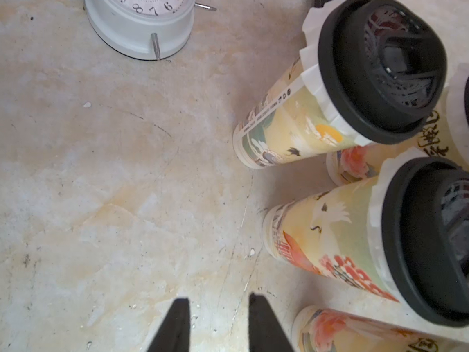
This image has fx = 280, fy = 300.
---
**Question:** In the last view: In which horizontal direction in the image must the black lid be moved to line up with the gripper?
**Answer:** left

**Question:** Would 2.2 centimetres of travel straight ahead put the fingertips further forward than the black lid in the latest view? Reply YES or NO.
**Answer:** NO

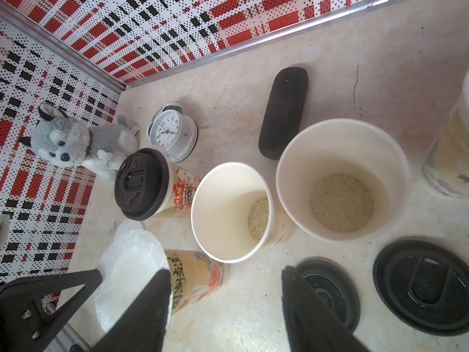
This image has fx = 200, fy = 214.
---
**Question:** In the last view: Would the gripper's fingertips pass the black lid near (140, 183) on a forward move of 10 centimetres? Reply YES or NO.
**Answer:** NO

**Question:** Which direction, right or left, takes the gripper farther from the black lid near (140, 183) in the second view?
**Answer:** right

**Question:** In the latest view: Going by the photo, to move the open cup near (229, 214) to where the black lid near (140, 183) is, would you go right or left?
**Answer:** left

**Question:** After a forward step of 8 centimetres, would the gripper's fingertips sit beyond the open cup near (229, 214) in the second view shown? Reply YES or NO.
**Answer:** NO

